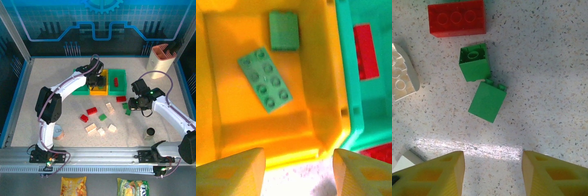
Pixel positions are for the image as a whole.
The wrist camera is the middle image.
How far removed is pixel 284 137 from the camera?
17.9cm

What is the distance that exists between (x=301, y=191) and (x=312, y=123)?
0.092m

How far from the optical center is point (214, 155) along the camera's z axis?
136 mm

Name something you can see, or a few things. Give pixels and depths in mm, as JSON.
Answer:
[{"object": "glossy yellow bin", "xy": [335, 81], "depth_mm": 123}, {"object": "studded green plate", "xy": [265, 84], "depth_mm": 166}, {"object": "smooth green block", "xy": [283, 30], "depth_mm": 174}]

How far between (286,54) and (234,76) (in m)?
0.065

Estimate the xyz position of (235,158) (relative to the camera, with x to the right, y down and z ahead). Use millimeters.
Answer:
(-28, 28, 76)

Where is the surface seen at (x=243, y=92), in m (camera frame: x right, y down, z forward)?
(-0.056, -0.006, 0.178)

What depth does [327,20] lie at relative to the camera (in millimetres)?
122

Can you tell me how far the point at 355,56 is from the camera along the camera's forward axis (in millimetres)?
126

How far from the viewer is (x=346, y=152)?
0.268ft

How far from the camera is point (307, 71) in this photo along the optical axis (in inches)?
6.90

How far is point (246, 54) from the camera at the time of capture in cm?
17.8

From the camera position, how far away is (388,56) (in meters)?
0.210

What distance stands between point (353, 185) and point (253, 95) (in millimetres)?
143

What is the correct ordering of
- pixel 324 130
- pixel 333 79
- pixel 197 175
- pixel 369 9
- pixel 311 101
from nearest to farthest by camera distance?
pixel 197 175
pixel 333 79
pixel 324 130
pixel 311 101
pixel 369 9

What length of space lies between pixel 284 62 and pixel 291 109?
5.7 cm

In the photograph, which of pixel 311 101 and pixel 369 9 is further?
pixel 369 9

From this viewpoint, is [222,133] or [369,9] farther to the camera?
[369,9]
